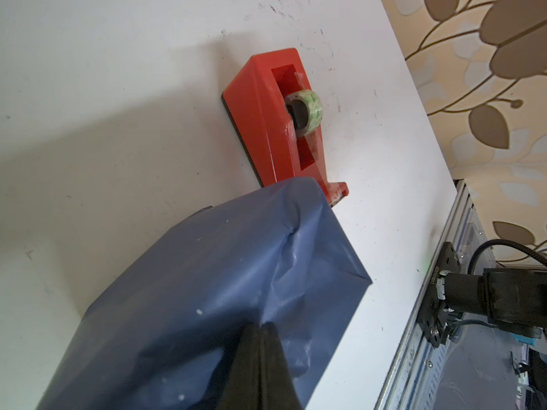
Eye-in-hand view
depth to the point at (x=236, y=136) ... 247 mm
d_depth(the point at (x=473, y=362), the point at (x=108, y=129)) ... 348 mm
distance camera to the point at (x=35, y=70) ... 155 mm
the red tape dispenser at (x=266, y=113) camera distance ... 209 mm
the point at (x=69, y=272) depth value ... 154 mm
